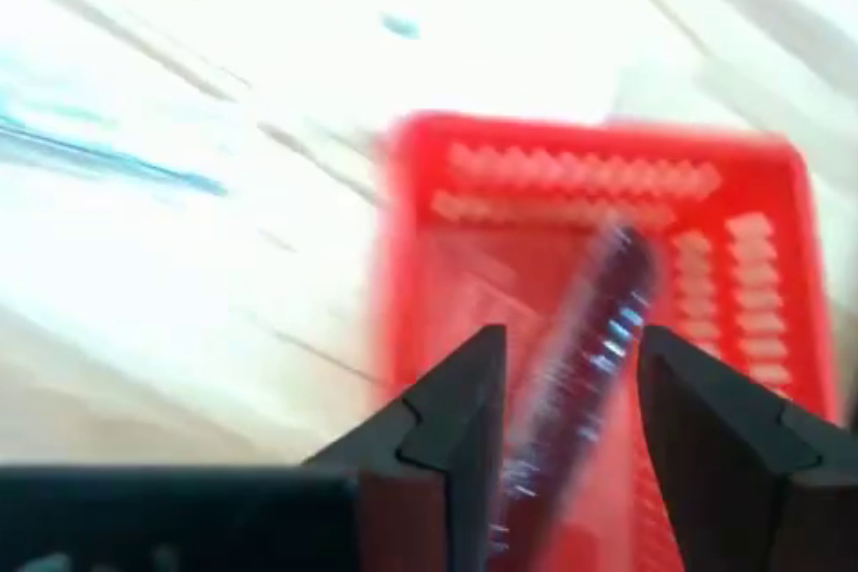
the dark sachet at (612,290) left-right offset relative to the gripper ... 1.8 cm to the right
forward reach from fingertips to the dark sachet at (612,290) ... 6.5 cm
